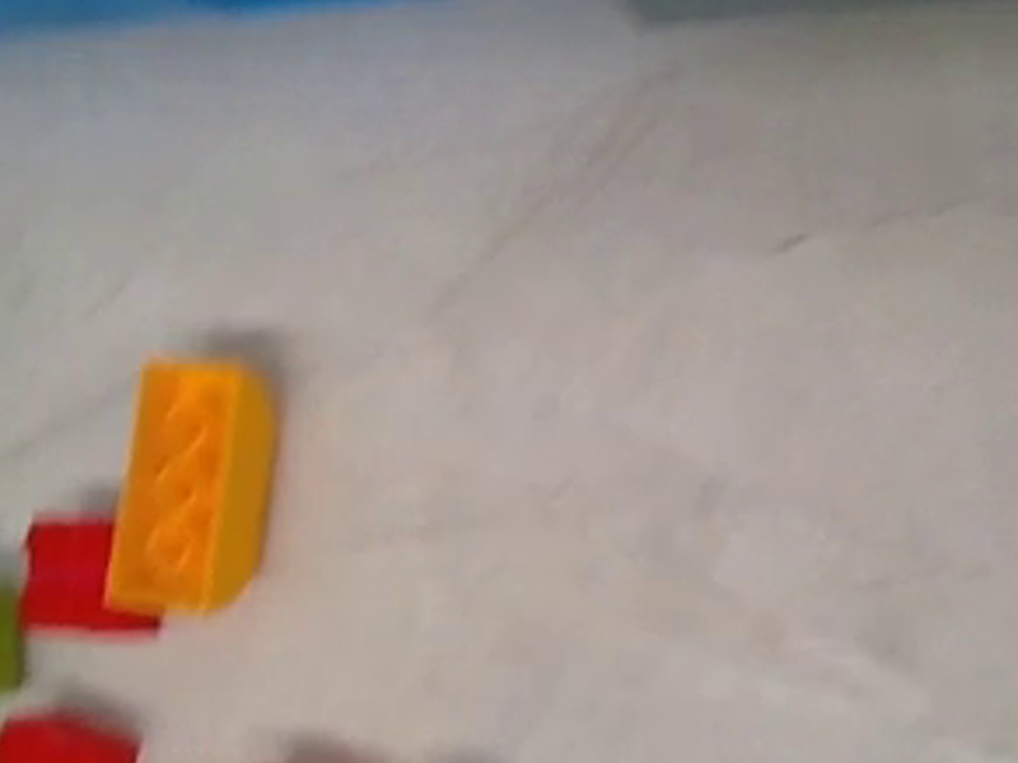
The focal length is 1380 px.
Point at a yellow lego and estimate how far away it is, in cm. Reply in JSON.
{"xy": [204, 439], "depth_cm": 35.4}
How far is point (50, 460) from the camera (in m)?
0.396
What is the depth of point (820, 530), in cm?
31.8
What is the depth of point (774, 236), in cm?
32.9
